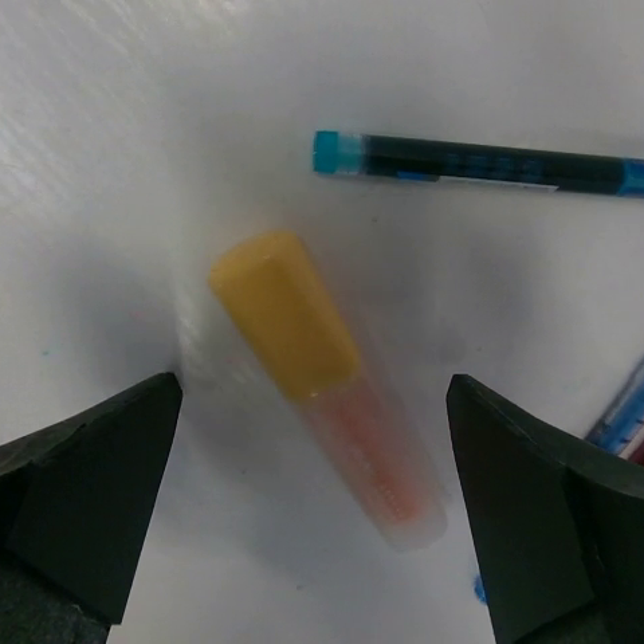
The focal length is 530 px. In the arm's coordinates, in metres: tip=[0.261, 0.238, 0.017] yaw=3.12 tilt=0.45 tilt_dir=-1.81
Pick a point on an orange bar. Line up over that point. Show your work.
Orange bar: pixel (318, 376)
Spot straight below the gripper: (309, 385)
Error right in the picture ≈ 0.002 m
Error up in the picture ≈ 0.007 m
Picture right, in the arm's axes = (cos(yaw), sin(yaw)) = (cos(3.12), sin(3.12)) = (-1.000, 0.022)
Picture up, in the arm's axes = (-sin(yaw), cos(yaw)) = (-0.022, -1.000)
Move = error right · picture right + error up · picture up = 0.002 · (-1.000, 0.022) + 0.007 · (-0.022, -1.000) = (-0.002, -0.007) m
Target = tip + move = (0.261, 0.238) + (-0.002, -0.007) = (0.259, 0.231) m
Length of the move = √((-0.002)² + (-0.007)²) = 0.007 m
Lined up before moving (within 0.02 m)? 0.007 < 0.02, so yes
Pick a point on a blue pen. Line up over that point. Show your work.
Blue pen: pixel (521, 168)
Spot straight below the gripper: (309, 385)
Error right in the picture ≈ 0.053 m
Error up in the picture ≈ 0.059 m
Picture right, in the arm's axes = (cos(yaw), sin(yaw)) = (cos(3.12), sin(3.12)) = (-1.000, 0.022)
Picture up, in the arm's axes = (-sin(yaw), cos(yaw)) = (-0.022, -1.000)
Move = error right · picture right + error up · picture up = 0.053 · (-1.000, 0.022) + 0.059 · (-0.022, -1.000) = (-0.054, -0.058) m
Target = tip + move = (0.261, 0.238) + (-0.054, -0.058) = (0.207, 0.180) m
Length of the move = √((-0.054)² + (-0.058)²) = 0.079 m
Lined up before moving (within 0.02 m)? 0.079 ≥ 0.02, so no
